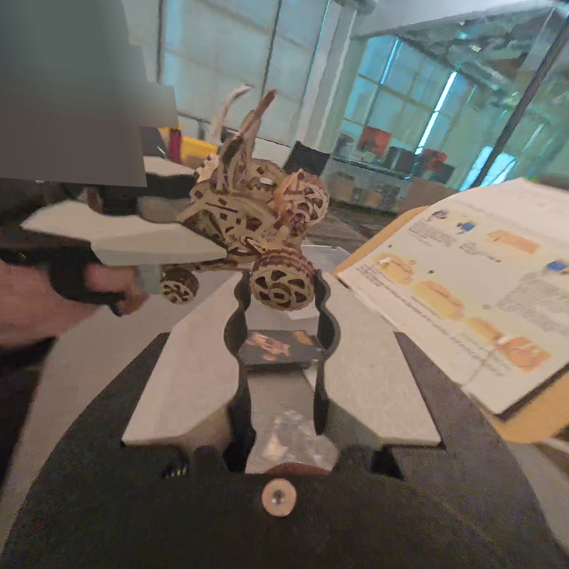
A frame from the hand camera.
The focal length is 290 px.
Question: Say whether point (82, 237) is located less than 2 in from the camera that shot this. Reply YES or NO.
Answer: NO

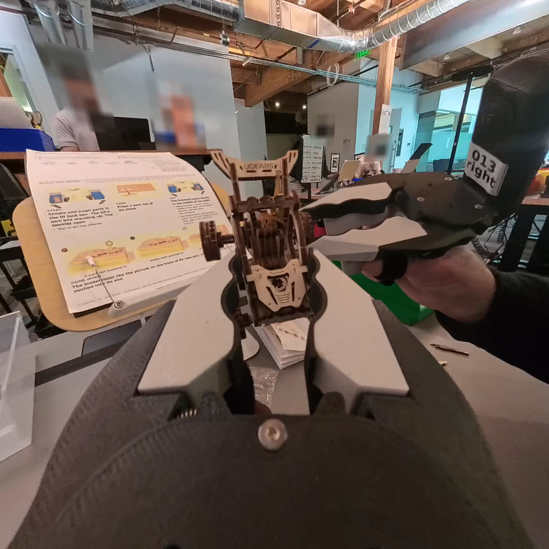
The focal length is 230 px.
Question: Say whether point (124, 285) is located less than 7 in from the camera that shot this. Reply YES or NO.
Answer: NO

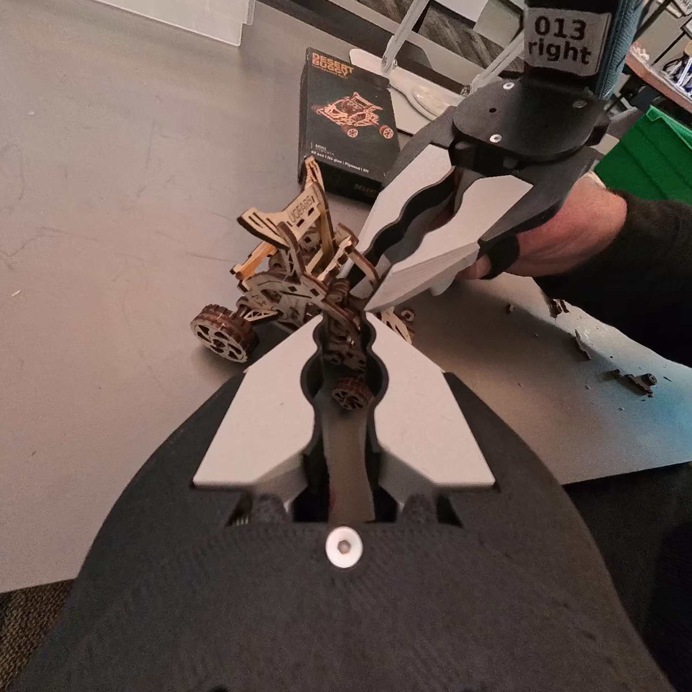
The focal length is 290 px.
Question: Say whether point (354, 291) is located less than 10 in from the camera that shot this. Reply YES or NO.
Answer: YES

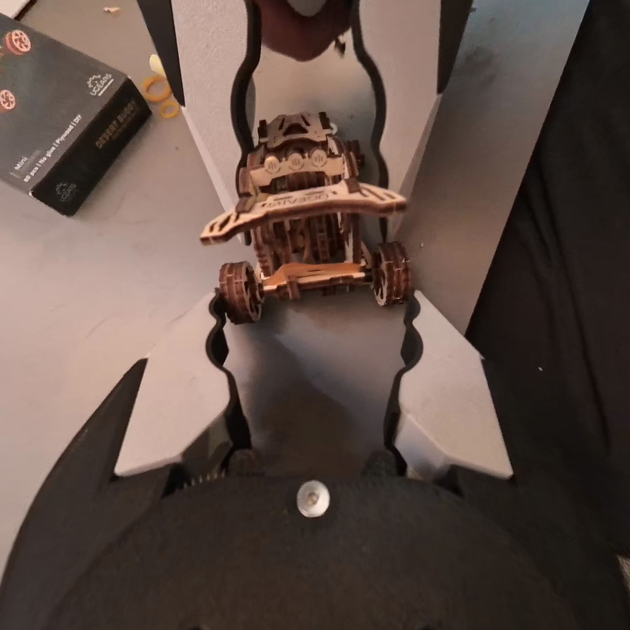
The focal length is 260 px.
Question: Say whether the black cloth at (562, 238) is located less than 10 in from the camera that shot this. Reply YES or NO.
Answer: YES

